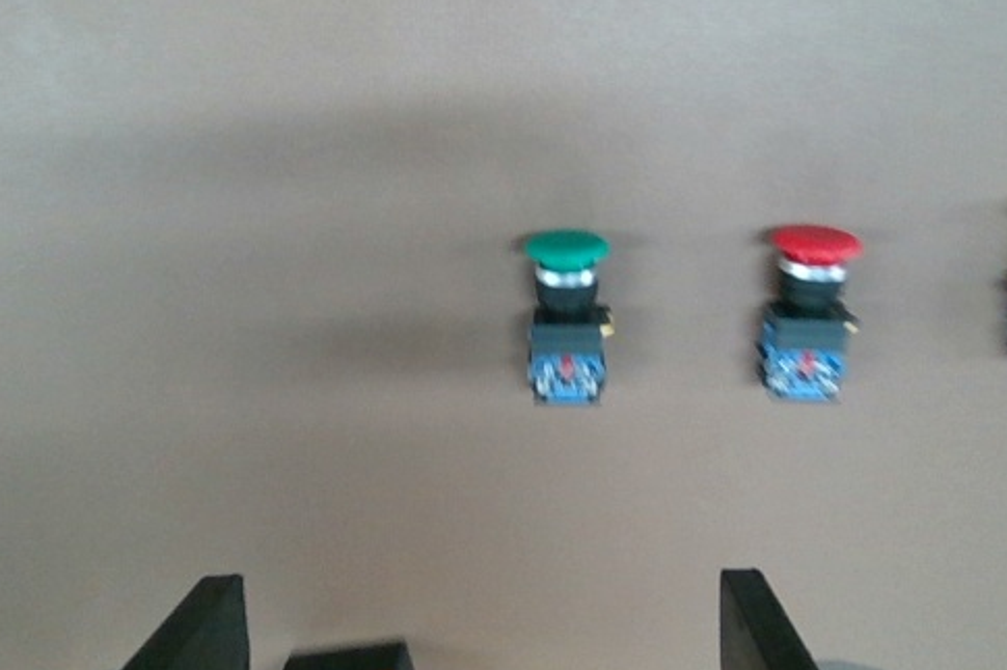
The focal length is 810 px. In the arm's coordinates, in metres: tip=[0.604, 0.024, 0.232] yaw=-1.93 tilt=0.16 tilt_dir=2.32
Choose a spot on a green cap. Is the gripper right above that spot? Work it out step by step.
Green cap: at (565, 249)
Spot straight below the gripper: (542, 303)
Gap right in the image ~ 0.011 m
Gap up in the image ~ 0.025 m
Image right, in the arm's axes = (cos(yaw), sin(yaw)) = (cos(-1.93), sin(-1.93)) = (-0.352, -0.936)
Image up, in the arm's axes = (-sin(yaw), cos(yaw)) = (0.936, -0.352)
Move = gap right * image right + gap up * image up = 0.011 * (-0.352, -0.936) + 0.025 * (0.936, -0.352) = (0.020, -0.019) m
New position = tip + move = (0.604, 0.024) + (0.020, -0.019) = (0.624, 0.005) m
Length of the move = sqrt(0.020**2 + (-0.019)**2) = 0.028 m
Lined up (within 0.02 m)? 0.028 >= 0.02, so no
